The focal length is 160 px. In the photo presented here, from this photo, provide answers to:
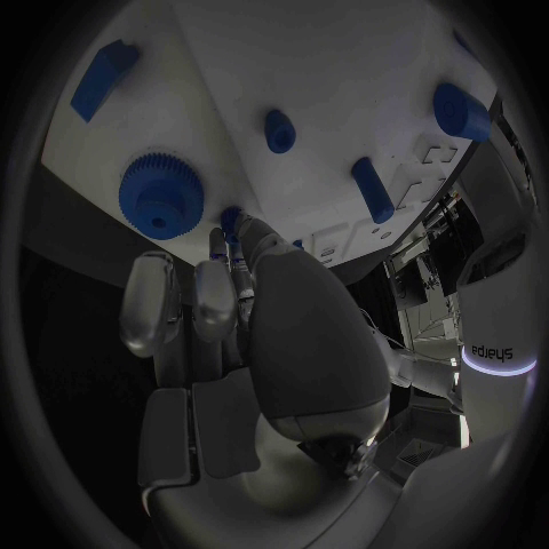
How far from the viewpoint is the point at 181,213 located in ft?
0.290

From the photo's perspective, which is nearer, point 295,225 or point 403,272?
point 295,225

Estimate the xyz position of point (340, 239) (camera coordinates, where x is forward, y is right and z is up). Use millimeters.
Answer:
(208, 101, 39)

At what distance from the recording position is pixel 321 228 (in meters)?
0.186

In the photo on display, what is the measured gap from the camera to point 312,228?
0.599ft

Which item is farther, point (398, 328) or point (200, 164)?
point (398, 328)

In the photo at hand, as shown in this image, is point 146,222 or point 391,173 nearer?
point 146,222

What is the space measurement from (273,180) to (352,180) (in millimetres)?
65

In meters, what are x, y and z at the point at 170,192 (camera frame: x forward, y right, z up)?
(0.078, -0.062, 0.040)

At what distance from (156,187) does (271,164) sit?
72 millimetres

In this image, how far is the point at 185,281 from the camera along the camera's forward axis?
229 millimetres

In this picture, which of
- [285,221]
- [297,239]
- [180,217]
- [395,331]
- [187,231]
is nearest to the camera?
[180,217]

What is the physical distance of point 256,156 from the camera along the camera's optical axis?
0.076 metres

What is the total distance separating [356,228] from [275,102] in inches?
7.26

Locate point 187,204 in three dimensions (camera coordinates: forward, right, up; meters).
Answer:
(0.092, -0.058, 0.038)

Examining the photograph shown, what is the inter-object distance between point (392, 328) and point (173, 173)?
1.646 m

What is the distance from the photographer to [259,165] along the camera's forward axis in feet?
0.267

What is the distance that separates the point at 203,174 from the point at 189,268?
0.132 metres

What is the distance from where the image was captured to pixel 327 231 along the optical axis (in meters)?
0.189

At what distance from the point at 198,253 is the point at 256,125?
0.138 m

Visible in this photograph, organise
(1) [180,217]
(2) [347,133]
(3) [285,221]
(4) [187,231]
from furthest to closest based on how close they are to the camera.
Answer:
(3) [285,221] → (4) [187,231] → (1) [180,217] → (2) [347,133]

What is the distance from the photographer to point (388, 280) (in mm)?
1265

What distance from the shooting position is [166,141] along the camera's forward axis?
62mm
